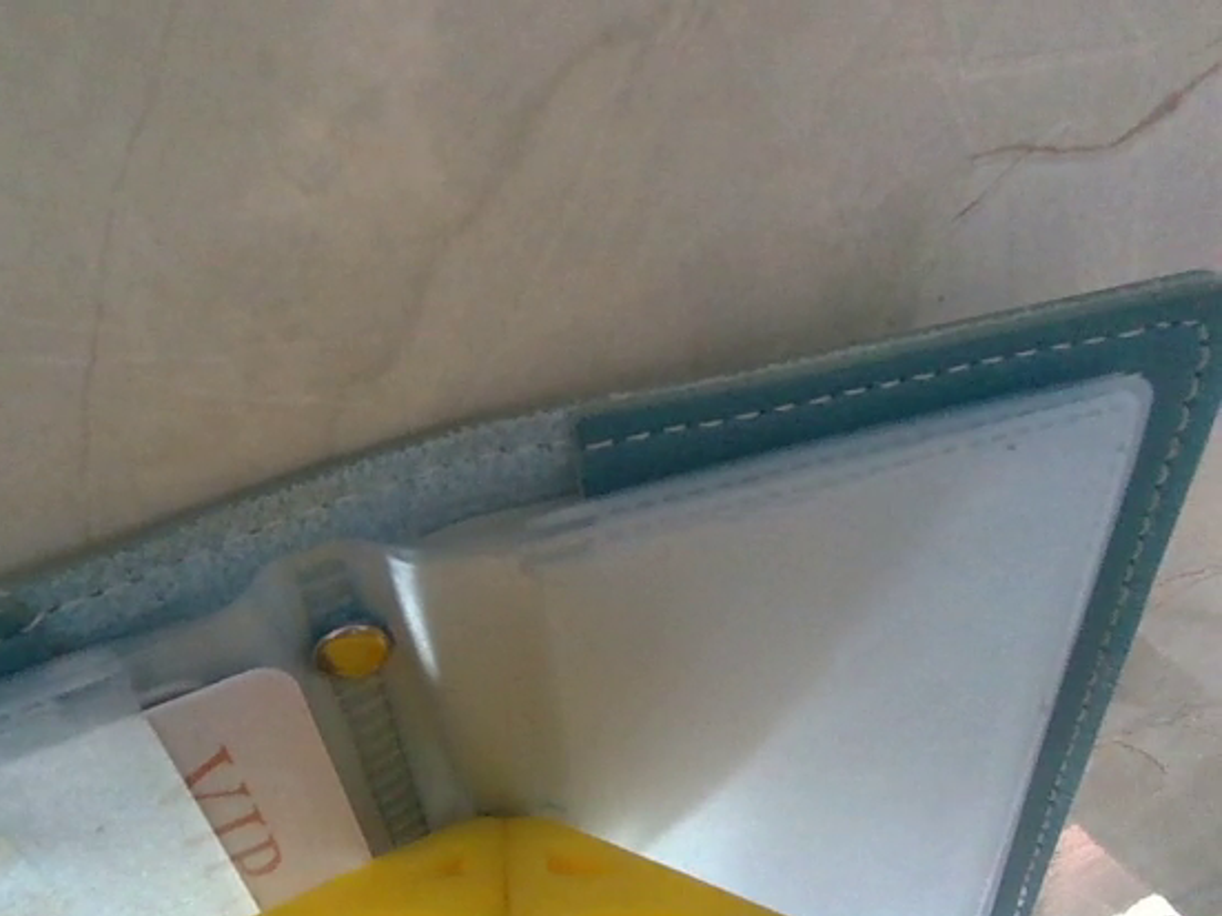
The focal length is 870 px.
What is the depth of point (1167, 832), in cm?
19.5
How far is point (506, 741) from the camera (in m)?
0.079
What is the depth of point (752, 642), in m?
0.080
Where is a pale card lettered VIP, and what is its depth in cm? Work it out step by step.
Location: (247, 801)
Edge pixels: (205, 811), (327, 752)
Apparent size = sqrt((327 - 205)^2 + (811 - 752)^2) = 136 px
Physical size ≈ 1.1 cm
Distance = focal length * physical size / apparent size = 870 * 1.1 / 136 = 7.0 cm
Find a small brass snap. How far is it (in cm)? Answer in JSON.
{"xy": [351, 650], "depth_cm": 7.0}
